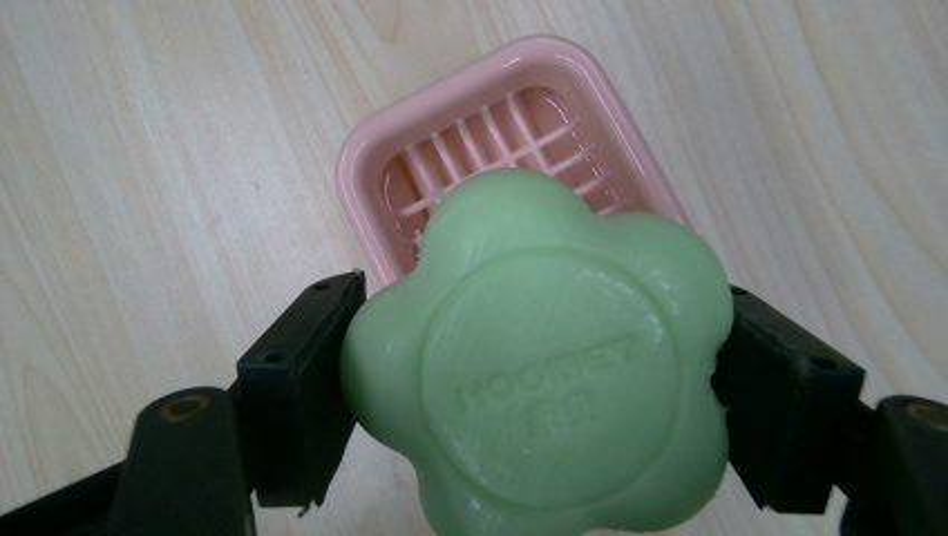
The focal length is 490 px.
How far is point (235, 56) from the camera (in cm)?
17.7
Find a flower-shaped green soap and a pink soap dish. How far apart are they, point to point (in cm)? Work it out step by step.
Flower-shaped green soap: pixel (528, 356), depth ≈ 7.0 cm
Pink soap dish: pixel (524, 110), depth ≈ 15.2 cm
Gap in the image plane ≈ 6.2 cm
Depth gap = 15.2 - 7.0 = 8.2 cm
Distance = √(gap in the image plane² + depth gap²) = √(6.2² + 8.2²) = 10.3 cm
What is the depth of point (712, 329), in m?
0.075
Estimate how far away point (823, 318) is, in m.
0.164
